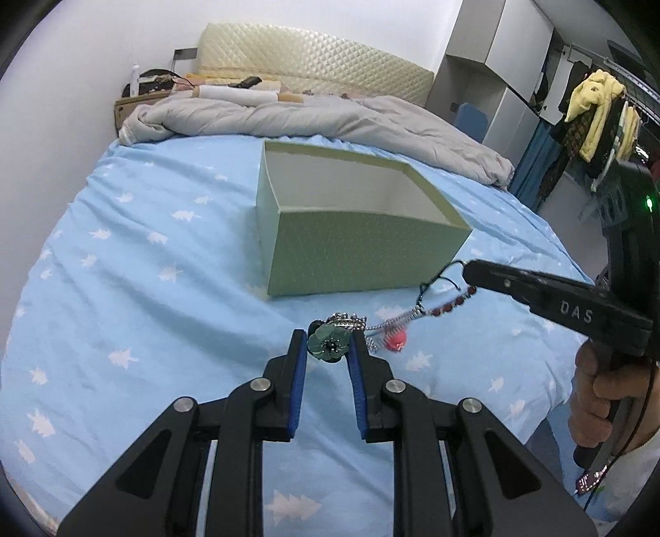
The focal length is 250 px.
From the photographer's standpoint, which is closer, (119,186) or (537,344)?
(537,344)

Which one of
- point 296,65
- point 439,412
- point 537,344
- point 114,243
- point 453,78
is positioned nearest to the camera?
point 439,412

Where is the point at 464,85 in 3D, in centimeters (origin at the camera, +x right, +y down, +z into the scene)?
(121.0, -163.5, 153.0)

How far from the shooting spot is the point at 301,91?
139.8cm

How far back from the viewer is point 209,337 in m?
0.211

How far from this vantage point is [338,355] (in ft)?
0.393

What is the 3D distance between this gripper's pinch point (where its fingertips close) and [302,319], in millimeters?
125

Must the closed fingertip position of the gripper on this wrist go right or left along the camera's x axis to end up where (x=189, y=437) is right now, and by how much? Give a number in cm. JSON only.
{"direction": "left", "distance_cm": 3.8}

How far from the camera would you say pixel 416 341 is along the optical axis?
267 mm

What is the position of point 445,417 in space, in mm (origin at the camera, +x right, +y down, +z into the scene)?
(38, 46, 65)

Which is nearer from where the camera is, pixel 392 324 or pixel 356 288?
pixel 392 324

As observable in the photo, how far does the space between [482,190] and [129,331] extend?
1054 millimetres

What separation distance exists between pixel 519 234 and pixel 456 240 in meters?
0.590

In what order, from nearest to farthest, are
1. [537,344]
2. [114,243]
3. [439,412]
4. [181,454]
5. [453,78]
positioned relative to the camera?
[181,454], [439,412], [114,243], [537,344], [453,78]

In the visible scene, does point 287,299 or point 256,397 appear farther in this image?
point 287,299

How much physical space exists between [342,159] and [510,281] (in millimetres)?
292

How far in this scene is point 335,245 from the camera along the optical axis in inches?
9.33

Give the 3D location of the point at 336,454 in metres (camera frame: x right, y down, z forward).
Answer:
(0.008, 0.143, 0.162)

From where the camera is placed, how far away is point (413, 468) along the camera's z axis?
4.5 centimetres

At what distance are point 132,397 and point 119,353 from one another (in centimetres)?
4.6

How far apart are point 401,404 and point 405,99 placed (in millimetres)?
2125

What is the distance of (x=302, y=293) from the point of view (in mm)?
272

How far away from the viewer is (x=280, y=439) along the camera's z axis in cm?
6.6

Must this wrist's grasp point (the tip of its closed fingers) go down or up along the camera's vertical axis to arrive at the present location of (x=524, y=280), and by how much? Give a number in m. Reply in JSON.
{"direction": "up", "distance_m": 0.030}

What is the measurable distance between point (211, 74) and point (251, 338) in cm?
171.2

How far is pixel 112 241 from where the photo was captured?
0.825 feet

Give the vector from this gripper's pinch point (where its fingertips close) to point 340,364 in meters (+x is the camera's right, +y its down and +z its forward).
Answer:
(0.013, 0.053, 0.099)
